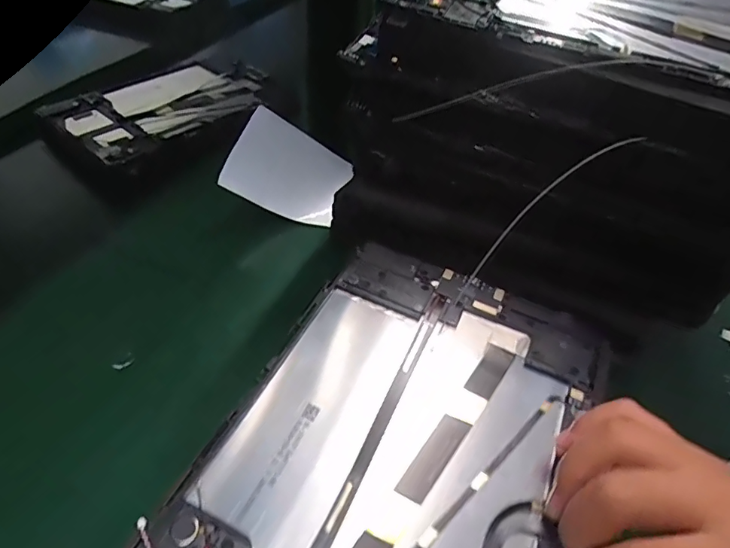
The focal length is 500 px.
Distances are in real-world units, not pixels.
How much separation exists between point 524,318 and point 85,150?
43.5cm

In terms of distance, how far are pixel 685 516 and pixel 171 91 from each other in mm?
574

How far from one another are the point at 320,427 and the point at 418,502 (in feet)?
0.172

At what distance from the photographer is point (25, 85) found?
1.316 m

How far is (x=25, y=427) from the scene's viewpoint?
0.997 ft

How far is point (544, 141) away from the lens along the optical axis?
0.862 feet

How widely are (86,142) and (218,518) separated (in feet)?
1.381

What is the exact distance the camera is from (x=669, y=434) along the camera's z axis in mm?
192

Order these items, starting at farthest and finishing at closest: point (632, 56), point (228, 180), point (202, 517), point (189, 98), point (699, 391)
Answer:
point (189, 98) > point (228, 180) > point (699, 391) > point (632, 56) > point (202, 517)

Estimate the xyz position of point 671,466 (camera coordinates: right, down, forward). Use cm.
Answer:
(10.9, 6.8, 17.7)

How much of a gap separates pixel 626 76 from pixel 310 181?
26.1cm

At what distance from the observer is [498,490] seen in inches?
8.34

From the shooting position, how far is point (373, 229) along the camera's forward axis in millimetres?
342

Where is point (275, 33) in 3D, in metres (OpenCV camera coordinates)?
(-0.112, -0.300, 0.622)

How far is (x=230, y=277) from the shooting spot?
0.387m

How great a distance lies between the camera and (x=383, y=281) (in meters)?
0.284

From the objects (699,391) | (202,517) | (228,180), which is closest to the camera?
(202,517)

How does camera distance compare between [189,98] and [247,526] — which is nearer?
[247,526]

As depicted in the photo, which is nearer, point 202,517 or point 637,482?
point 637,482

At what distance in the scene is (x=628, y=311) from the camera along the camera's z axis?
0.324 meters

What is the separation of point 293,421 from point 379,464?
4.3 cm

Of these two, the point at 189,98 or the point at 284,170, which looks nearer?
the point at 284,170

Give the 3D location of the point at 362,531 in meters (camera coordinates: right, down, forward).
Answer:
(-0.001, 0.101, 0.196)
